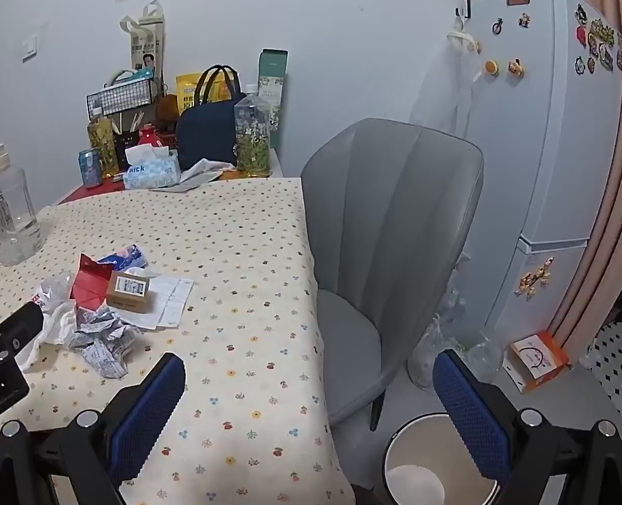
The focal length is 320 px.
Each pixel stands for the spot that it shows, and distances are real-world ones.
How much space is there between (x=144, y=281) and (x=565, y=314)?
1.532 meters

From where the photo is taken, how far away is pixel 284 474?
187 mm

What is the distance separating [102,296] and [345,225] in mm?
598

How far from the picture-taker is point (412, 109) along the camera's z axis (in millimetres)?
1116

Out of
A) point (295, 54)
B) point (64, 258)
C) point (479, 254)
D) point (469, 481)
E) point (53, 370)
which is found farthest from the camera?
point (479, 254)

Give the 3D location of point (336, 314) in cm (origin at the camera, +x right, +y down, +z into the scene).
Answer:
(6.4, 15.6, 77.5)

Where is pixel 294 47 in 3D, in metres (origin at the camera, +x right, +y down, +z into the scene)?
(-0.055, -0.738, 0.952)

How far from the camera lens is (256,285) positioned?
1.258 feet

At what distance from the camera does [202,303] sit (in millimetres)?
349

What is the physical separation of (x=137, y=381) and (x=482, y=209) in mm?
1174

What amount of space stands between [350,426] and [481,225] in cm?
86.8

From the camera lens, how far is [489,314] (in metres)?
1.039

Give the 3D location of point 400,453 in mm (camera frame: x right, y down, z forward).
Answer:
(211, 465, 599)

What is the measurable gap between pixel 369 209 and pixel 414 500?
722 millimetres

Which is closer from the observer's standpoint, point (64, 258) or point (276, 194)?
point (64, 258)

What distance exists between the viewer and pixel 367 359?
649 mm

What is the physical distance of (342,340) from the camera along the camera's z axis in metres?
0.697

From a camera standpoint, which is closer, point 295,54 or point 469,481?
point 469,481

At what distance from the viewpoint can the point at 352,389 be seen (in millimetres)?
583

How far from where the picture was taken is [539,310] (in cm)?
103.4

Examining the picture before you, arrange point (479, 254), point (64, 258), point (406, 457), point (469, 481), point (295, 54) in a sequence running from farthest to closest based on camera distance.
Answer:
point (479, 254), point (295, 54), point (406, 457), point (469, 481), point (64, 258)

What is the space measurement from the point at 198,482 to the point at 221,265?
0.956ft

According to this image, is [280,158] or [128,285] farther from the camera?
[280,158]
